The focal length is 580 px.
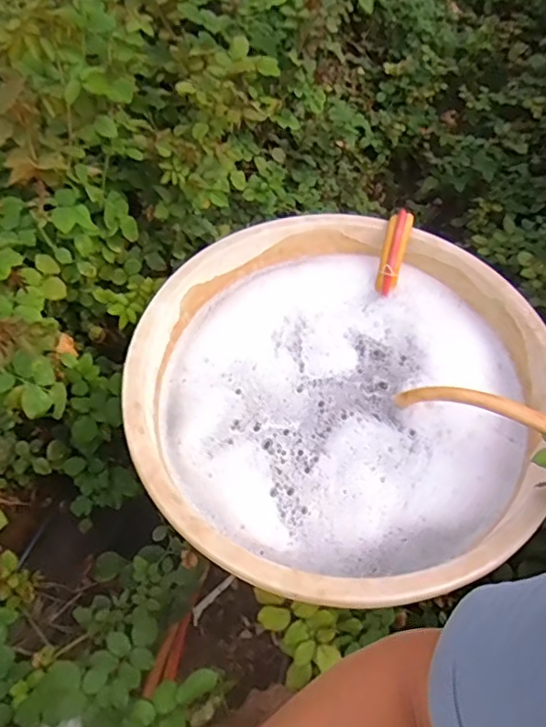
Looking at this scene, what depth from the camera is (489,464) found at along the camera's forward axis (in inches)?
39.46

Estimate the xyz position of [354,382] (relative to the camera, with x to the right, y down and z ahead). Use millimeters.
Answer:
(155, 35, 1092)

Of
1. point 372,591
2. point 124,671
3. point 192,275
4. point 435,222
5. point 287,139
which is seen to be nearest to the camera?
point 372,591

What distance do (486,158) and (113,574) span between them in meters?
1.751

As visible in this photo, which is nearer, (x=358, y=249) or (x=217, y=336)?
(x=217, y=336)

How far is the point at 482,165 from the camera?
195.3 centimetres

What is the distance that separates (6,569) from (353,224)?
36.68 inches

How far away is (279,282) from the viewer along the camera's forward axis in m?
1.216

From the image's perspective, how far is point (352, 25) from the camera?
2.528 m

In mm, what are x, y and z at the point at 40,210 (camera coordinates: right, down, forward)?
(-398, -266, 1025)

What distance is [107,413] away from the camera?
1176mm

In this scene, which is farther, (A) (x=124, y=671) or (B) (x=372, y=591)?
(A) (x=124, y=671)

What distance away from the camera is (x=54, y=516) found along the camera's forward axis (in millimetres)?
1186

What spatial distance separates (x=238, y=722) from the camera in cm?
112.8

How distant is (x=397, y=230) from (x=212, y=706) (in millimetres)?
1032

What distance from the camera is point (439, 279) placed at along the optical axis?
121.3 centimetres

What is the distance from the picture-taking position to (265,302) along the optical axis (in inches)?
46.53

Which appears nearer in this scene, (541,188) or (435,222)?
(541,188)

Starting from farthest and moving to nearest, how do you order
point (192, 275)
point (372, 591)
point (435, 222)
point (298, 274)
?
point (435, 222) > point (298, 274) > point (192, 275) > point (372, 591)

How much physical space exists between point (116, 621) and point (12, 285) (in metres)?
0.632

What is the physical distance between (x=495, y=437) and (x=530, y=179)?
130.3 centimetres

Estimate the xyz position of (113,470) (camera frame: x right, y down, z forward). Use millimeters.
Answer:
(-320, 215, 1204)

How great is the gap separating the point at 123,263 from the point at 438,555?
0.896m
